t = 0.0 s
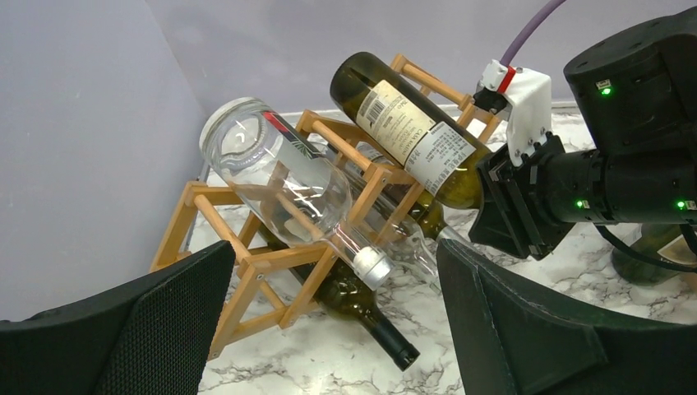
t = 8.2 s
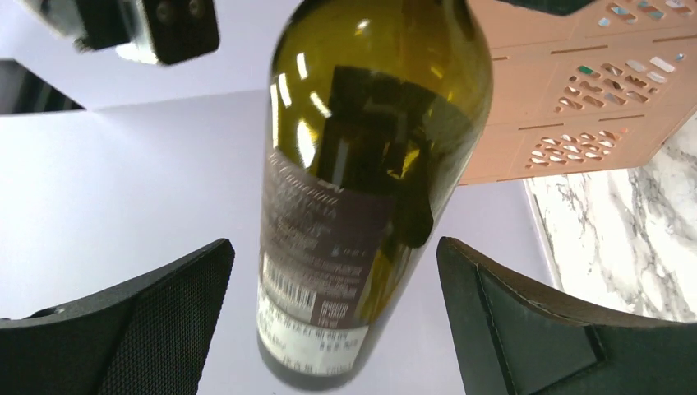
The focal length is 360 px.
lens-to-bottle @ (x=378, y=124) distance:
9.6 cm
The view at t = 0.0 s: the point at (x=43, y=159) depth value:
37.9 cm
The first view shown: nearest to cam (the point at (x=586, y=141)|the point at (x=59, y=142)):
the point at (x=59, y=142)
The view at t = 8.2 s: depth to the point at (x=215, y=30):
17.0 cm
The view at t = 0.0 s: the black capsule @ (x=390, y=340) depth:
40.7 cm
